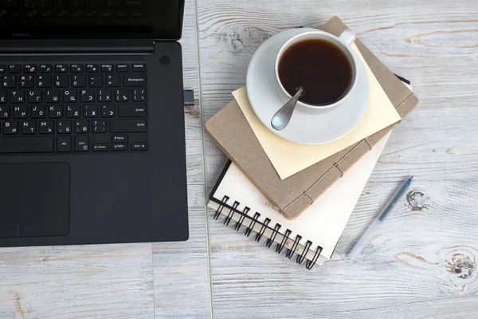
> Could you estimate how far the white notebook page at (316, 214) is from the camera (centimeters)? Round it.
101 cm
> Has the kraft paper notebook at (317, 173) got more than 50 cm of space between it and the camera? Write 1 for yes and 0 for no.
1
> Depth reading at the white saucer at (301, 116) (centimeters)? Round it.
97 cm
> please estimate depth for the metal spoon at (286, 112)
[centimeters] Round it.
94 cm
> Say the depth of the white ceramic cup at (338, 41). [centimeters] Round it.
95 cm
